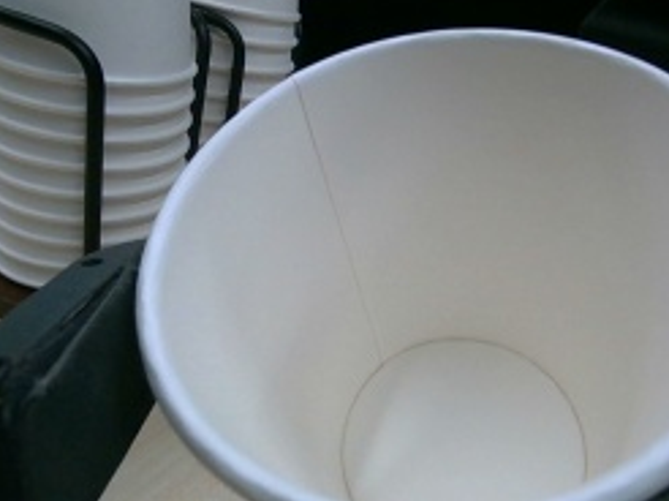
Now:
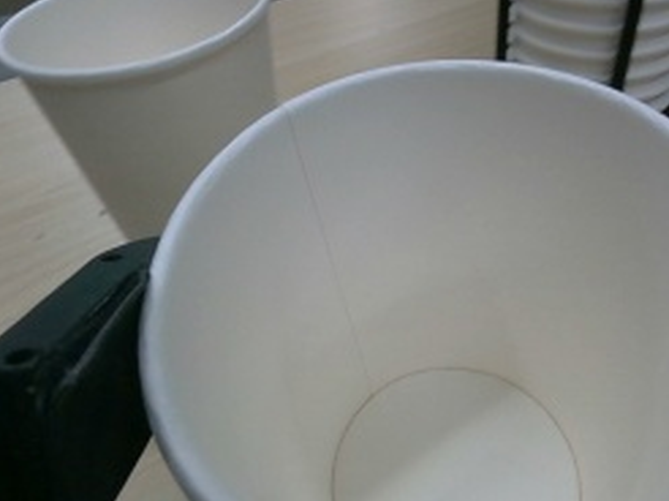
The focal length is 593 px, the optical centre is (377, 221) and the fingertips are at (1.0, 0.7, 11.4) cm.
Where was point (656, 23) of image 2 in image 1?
[130, 191]
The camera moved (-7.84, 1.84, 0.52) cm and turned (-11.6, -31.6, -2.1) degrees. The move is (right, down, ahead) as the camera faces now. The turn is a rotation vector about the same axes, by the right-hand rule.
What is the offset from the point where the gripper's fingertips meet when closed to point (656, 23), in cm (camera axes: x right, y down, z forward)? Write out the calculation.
Match in image 1: (130, 191)
Lens distortion: small
Without the rotation = (130, 191) rotated by (11.6, 31.6, 2.1) degrees = (473, 68)
Parallax in x = 473 - 656 = -183 px
Pixels from centre = 473 - 377 = 96 px
Depth = (focal length · move right - pixels from centre · move ahead) / parallax = (593 · (-7.84) - 96 · 0.52) / (-183) = (-4649.12 - 49.92) / (-183) = -4699.04 / (-183) = 25.7 cm
Right of the camera ≈ 12.2 cm
Down from the camera ≈ -8.7 cm
From the fingertips = (right, down, depth) - fingertips = (12.2, -8.7, 25.7) - (1.0, 0.7, 11.4) = (11.2, -9.4, 14.3) cm
Is that point where the fingertips would close? no
